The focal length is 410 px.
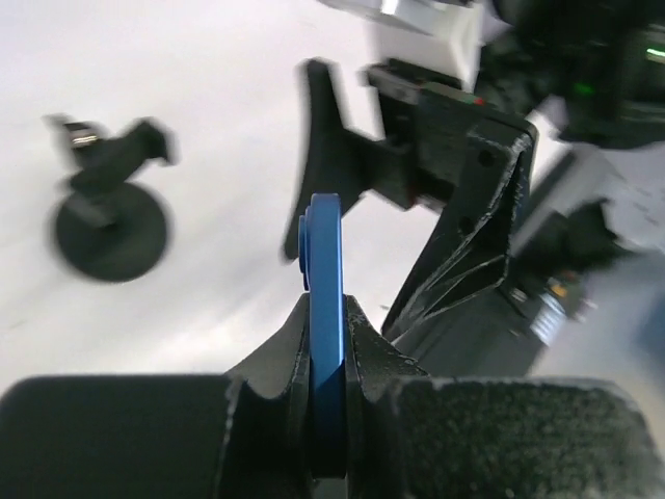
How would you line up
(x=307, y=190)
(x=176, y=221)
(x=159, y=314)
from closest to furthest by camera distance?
(x=307, y=190) → (x=159, y=314) → (x=176, y=221)

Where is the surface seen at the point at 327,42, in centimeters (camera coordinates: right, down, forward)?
(-1.1, -31.9, 60.5)

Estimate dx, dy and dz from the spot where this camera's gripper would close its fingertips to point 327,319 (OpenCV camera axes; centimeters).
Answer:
(0.0, -0.2, -5.3)

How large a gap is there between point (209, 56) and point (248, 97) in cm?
7.4

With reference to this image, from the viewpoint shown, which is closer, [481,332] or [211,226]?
[211,226]

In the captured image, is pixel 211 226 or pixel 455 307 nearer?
pixel 211 226

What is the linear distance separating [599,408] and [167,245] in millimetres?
452

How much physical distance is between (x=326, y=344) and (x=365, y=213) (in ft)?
1.49

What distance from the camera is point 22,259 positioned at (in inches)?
15.22

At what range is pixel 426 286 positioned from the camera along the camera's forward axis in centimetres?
20.7

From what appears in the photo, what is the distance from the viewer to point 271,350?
0.301 ft

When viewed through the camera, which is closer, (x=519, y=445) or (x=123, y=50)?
(x=519, y=445)

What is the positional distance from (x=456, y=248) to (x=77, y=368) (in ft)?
1.20

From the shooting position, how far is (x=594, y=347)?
2.021 ft

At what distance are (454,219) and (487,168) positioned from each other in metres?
0.03

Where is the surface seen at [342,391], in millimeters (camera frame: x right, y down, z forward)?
(2, 30, 90)

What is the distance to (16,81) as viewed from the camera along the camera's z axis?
1.421 ft

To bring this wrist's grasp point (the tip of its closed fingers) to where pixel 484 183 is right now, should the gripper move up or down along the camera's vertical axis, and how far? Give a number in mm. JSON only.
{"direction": "up", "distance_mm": 48}

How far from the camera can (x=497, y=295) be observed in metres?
0.57

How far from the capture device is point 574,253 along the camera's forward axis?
53.3 cm

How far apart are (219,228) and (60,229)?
0.505ft

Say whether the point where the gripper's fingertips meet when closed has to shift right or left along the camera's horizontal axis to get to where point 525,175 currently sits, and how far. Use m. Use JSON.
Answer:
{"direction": "right", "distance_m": 0.084}

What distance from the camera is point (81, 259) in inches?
15.54

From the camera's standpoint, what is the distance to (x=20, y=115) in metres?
0.42

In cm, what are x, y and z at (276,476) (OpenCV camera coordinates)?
(-0.9, 3.3, 6.0)

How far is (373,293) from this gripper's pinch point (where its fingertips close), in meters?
0.36

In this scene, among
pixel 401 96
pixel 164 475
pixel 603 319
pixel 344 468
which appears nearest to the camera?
pixel 164 475
